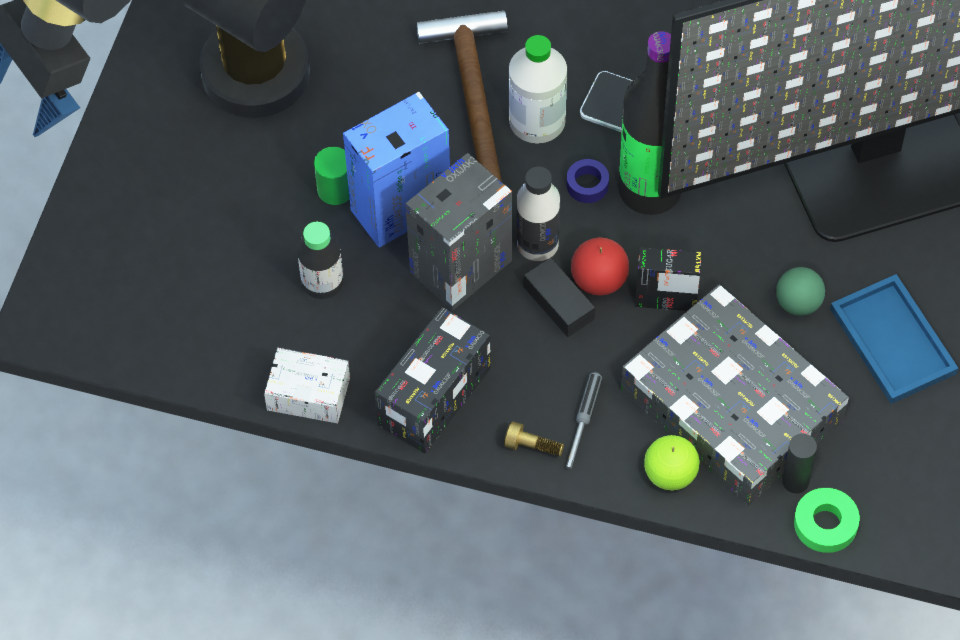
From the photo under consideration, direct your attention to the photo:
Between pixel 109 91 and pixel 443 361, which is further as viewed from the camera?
pixel 109 91

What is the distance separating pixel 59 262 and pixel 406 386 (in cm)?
47.5

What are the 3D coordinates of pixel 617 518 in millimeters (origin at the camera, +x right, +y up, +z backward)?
(155, -224, -3097)

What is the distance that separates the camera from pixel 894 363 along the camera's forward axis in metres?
3.176

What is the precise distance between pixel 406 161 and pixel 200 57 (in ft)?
1.203

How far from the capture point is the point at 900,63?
10.222 ft

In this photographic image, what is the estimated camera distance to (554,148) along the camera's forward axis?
3.330 meters

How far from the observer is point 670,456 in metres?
3.061

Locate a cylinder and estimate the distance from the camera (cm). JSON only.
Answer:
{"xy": [332, 175], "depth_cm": 324.3}

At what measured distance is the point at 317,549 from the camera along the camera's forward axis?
3.864 metres

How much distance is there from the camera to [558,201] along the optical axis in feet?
10.407

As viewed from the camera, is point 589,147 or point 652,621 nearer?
point 589,147

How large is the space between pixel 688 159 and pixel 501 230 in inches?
9.04

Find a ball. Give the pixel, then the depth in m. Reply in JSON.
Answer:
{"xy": [800, 291], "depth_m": 3.167}

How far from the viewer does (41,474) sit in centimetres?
392.7

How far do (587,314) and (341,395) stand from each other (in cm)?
30.1

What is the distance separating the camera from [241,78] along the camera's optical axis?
10.934 feet

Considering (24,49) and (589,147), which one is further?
(589,147)

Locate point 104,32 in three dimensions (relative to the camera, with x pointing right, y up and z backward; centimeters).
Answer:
(-58.8, 45.0, -430.6)
